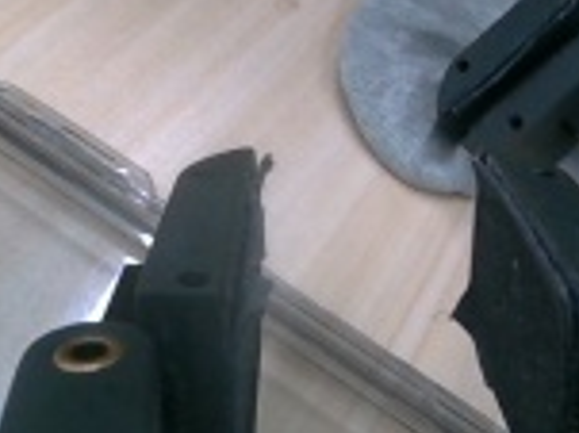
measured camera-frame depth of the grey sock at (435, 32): 8.1 in
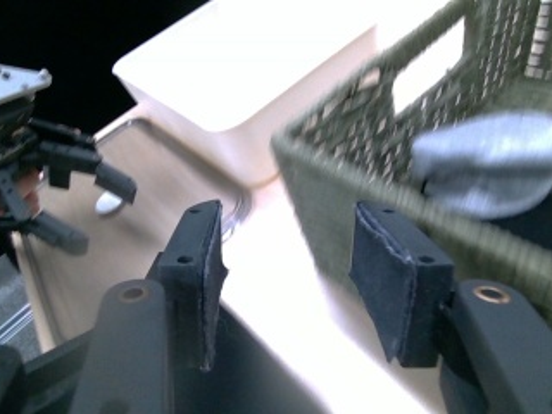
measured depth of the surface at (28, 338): 45.3 in
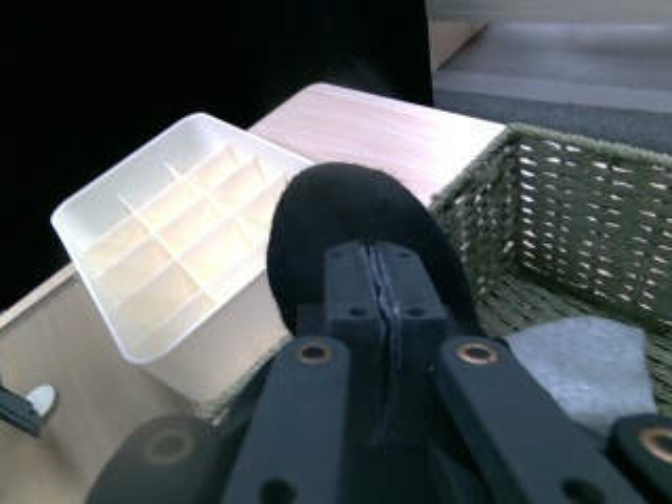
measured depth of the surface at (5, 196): 43.5 in
